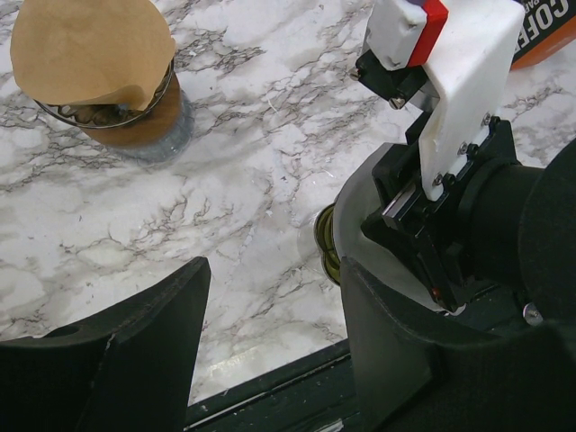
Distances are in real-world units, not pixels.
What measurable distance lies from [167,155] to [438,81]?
1.137 ft

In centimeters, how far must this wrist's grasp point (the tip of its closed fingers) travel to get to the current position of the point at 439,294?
10.1

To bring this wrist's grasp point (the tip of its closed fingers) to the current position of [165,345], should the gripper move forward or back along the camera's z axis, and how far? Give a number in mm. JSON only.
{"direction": "back", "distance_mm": 55}

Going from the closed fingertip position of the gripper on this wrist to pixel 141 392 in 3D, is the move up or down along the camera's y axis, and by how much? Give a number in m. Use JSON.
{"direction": "down", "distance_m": 0.021}

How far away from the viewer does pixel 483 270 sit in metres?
0.159

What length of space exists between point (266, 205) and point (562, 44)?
43.1 centimetres

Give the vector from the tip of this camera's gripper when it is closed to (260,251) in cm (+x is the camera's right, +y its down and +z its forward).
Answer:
(-3.0, 1.9, 27.8)

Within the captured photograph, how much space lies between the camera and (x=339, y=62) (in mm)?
469

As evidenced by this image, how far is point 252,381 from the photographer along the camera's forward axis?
0.410 m

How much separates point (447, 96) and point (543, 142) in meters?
0.495

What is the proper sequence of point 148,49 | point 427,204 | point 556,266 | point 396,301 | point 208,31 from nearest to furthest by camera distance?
point 556,266 → point 396,301 → point 427,204 → point 148,49 → point 208,31

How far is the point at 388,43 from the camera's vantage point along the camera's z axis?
0.395 feet

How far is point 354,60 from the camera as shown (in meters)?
0.473

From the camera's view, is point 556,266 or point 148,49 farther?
point 148,49

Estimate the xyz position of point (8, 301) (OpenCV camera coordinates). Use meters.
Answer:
(-0.310, 0.089, 0.382)

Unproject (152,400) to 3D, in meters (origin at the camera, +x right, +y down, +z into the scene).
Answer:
(-0.034, 0.044, 0.086)

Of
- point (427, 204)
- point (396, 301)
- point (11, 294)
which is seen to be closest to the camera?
point (396, 301)

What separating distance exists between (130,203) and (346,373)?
329 millimetres

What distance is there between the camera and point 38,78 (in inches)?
9.75

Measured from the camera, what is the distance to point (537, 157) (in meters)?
0.496

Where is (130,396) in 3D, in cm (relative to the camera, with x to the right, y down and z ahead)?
(-3.4, 3.7, 7.4)

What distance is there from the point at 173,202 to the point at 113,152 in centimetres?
9.1

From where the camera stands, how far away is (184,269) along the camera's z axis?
0.422 ft

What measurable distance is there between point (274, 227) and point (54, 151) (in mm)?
272

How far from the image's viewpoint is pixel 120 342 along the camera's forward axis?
69mm

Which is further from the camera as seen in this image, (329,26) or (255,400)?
(329,26)

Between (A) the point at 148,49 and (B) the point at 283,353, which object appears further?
(B) the point at 283,353
